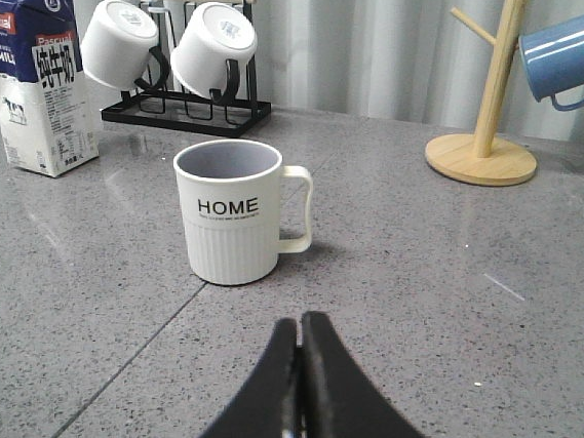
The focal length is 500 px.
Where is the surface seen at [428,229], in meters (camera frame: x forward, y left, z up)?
(0.485, -0.131, -0.010)

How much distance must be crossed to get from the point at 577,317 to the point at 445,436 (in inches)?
6.31

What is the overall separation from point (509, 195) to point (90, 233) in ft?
1.411

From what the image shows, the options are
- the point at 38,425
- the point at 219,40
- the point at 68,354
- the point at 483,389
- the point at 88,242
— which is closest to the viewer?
the point at 38,425

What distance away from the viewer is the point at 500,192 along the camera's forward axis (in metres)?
0.555

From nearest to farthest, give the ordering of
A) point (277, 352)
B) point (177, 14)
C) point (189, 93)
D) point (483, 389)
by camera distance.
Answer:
point (277, 352) < point (483, 389) < point (177, 14) < point (189, 93)

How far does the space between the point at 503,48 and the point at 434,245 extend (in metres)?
0.239

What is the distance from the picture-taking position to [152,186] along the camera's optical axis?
56.0 cm

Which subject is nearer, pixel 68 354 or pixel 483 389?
pixel 483 389

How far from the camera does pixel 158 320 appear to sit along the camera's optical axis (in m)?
0.371

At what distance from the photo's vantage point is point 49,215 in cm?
50.1

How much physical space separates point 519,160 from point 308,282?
1.110 feet

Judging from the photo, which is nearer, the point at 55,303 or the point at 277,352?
the point at 277,352

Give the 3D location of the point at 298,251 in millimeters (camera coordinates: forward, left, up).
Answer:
(430, -5, -28)

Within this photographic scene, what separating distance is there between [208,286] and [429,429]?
0.641 ft

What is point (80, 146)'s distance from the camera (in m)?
0.595

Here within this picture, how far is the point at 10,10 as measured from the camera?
48.6 cm

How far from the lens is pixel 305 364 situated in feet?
0.299

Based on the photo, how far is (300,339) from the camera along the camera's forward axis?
24.4cm

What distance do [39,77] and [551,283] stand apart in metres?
0.523

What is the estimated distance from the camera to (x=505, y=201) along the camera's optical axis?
536mm

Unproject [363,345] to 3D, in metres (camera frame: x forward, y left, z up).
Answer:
(0.351, -0.050, -0.087)

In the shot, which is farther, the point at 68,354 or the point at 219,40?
the point at 219,40
